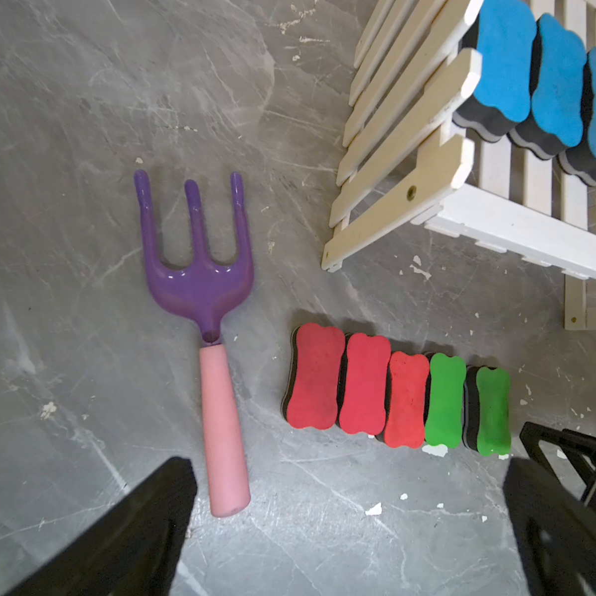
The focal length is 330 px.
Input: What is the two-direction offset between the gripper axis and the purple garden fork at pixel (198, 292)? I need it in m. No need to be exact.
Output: 0.10 meters left, 0.02 meters down
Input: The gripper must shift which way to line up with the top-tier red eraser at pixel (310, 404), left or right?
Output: Left
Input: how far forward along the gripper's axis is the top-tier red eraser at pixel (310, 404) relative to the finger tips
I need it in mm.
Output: Roughly 118 millimeters
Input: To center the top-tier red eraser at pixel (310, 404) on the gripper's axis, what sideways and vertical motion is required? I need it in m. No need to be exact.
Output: 0.02 meters left, 0.09 meters down
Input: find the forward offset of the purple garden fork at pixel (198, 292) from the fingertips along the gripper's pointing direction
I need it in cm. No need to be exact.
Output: Roughly 15 centimeters
